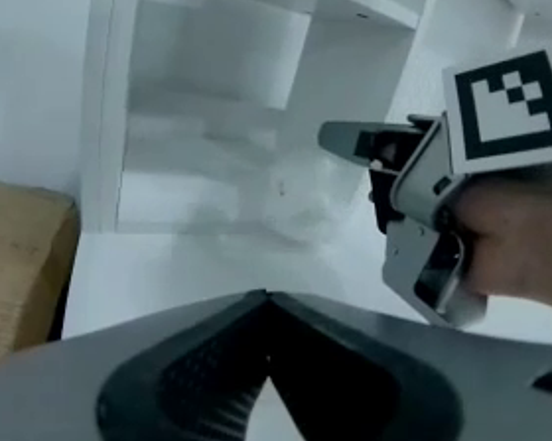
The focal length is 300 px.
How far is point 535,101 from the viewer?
106mm

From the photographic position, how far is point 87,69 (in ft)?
0.57

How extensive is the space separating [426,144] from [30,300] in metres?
0.38

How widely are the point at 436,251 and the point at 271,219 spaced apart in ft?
0.69

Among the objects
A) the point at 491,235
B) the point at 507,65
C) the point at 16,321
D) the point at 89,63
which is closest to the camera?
the point at 507,65

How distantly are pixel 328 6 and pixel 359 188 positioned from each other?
21.6 cm

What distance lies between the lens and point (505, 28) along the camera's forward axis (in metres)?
0.62

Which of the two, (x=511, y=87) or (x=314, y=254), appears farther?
(x=314, y=254)

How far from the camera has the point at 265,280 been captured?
0.28 metres

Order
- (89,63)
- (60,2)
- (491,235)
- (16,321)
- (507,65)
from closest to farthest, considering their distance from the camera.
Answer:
(507,65)
(491,235)
(89,63)
(16,321)
(60,2)

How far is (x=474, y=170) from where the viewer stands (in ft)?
0.44

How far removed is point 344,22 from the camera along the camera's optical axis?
0.34 metres

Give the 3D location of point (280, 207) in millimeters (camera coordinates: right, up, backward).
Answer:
(6, 16, -379)

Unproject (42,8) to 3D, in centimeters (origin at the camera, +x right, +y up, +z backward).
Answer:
(-35.2, 29.3, -29.3)

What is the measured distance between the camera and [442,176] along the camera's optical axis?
0.485 ft

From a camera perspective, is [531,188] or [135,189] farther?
[135,189]

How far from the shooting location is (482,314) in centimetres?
18.2

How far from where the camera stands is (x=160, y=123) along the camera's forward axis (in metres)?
0.43

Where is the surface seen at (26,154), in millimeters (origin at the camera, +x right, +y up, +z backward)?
(-441, 93, -423)

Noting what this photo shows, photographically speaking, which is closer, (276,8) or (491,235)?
(491,235)

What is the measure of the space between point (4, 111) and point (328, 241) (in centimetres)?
54.4

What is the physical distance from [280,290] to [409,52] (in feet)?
0.88
